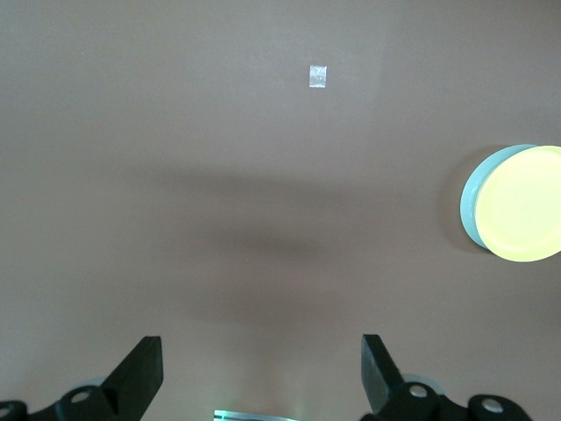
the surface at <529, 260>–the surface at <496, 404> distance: 54.3 cm
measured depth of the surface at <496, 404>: 9.3 cm
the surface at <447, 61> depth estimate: 48.8 cm
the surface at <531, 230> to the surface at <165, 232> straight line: 57.6 cm
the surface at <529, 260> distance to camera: 52.7 cm
